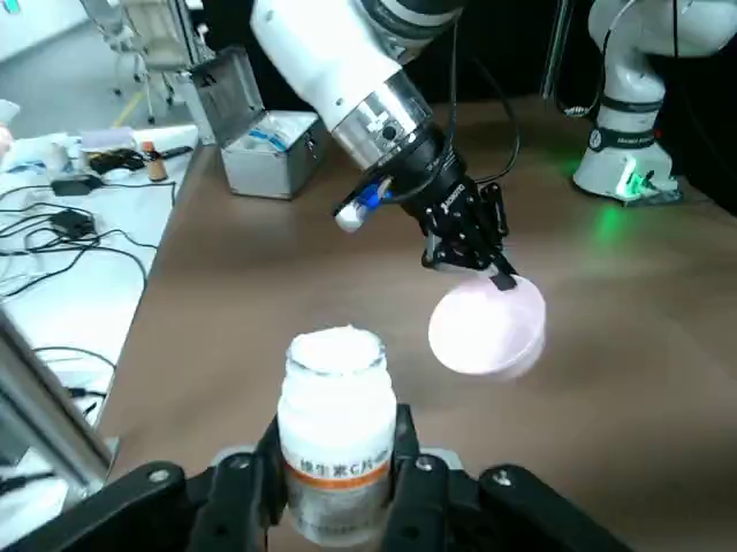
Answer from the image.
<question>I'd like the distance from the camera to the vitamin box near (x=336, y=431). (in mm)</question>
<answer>Approximately 111 millimetres</answer>
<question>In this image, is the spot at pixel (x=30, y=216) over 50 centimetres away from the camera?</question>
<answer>Yes</answer>
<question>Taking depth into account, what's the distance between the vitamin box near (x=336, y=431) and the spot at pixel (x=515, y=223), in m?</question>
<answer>Approximately 0.890 metres</answer>
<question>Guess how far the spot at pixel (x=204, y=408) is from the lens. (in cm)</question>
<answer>Approximately 60.1 centimetres</answer>
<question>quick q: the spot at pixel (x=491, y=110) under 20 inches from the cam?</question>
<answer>No</answer>
